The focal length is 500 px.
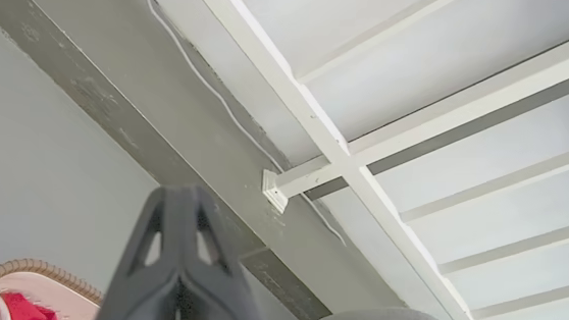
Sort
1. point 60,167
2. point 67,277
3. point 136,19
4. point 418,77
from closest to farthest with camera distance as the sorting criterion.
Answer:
point 67,277 → point 60,167 → point 136,19 → point 418,77

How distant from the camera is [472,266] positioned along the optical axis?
115.5 centimetres

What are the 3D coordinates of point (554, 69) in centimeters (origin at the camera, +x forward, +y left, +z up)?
(85.9, -39.2, 13.4)

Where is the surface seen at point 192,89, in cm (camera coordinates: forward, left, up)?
(92.3, 17.1, 13.3)

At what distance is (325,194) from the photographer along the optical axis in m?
1.241

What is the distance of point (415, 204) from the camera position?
1.294 m

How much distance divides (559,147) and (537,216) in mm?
152

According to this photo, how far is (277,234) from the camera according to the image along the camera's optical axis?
0.976m

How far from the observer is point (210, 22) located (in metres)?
1.015

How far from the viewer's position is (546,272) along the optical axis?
4.123ft

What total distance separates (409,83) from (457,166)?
0.225 metres

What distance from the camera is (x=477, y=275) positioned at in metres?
1.276

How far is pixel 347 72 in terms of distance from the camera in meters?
1.121

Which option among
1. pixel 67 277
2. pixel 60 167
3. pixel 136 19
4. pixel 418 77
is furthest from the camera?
pixel 418 77

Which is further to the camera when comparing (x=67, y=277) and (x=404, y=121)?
(x=404, y=121)

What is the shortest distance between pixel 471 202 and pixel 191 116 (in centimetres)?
54.8

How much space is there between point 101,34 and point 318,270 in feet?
2.120

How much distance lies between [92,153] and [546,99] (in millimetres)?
870

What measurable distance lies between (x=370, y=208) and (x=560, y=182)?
0.404 metres

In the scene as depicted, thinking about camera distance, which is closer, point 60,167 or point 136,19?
point 60,167

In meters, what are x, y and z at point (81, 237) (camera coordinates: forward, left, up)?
(0.615, 0.264, -0.103)

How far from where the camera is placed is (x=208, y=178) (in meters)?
0.830

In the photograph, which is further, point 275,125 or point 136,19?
point 275,125
